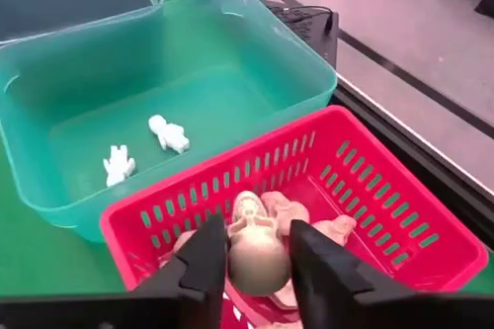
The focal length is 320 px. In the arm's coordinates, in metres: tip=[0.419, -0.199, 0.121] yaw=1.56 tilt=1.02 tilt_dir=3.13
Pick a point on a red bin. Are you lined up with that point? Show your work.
Red bin: at (423, 242)
Going straight down, the gripper lands at: (259, 233)
Offset right in the image ≈ 0.095 m
Offset up in the image ≈ 0.026 m, after correcting for the viewing angle (in raw pixels, the point is below the landing spot)
Image right, in the arm's axes = (cos(yaw), sin(yaw)) = (cos(1.56), sin(1.56)) = (0.011, 1.000)
Image up, in the arm's axes = (-sin(yaw), cos(yaw)) = (-1.000, 0.011)
Move = offset right × image right + offset up × image up = 0.095 × (0.011, 1.000) + 0.026 × (-1.000, 0.011) = (-0.025, 0.095) m
Goal = tip + move = (0.419, -0.199) + (-0.025, 0.095) = (0.394, -0.104) m
Distance to move = √((-0.025)² + 0.095²) = 0.098 m
Lined up (within 0.02 m)? 0.098 ≥ 0.02, so no
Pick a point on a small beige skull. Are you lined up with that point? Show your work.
Small beige skull: at (257, 259)
Going straight down, the gripper lands at: (259, 233)
Offset right in the image ≈ -0.002 m
Offset up in the image ≈ -0.015 m
Image right, in the arm's axes = (cos(yaw), sin(yaw)) = (cos(1.56), sin(1.56)) = (0.011, 1.000)
Image up, in the arm's axes = (-sin(yaw), cos(yaw)) = (-1.000, 0.011)
Move = offset right × image right + offset up × image up = -0.002 × (0.011, 1.000) + (-0.015) × (-1.000, 0.011) = (0.015, -0.002) m
Goal = tip + move = (0.419, -0.199) + (0.015, -0.002) = (0.434, -0.201) m
Distance to move = √(0.015² + (-0.002)²) = 0.015 m
Lined up (within 0.02 m)? 0.015 < 0.02, so yes
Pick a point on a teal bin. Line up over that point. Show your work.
Teal bin: at (29, 109)
Going straight down, the gripper lands at: (259, 233)
Offset right in the image ≈ -0.148 m
Offset up in the image ≈ 0.119 m
Image right, in the arm's axes = (cos(yaw), sin(yaw)) = (cos(1.56), sin(1.56)) = (0.011, 1.000)
Image up, in the arm's axes = (-sin(yaw), cos(yaw)) = (-1.000, 0.011)
Move = offset right × image right + offset up × image up = -0.148 × (0.011, 1.000) + 0.119 × (-1.000, 0.011) = (-0.121, -0.147) m
Goal = tip + move = (0.419, -0.199) + (-0.121, -0.147) = (0.298, -0.346) m
Distance to move = √((-0.121)² + (-0.147)²) = 0.190 m
Lined up before moving (within 0.02 m)? 0.190 ≥ 0.02, so no
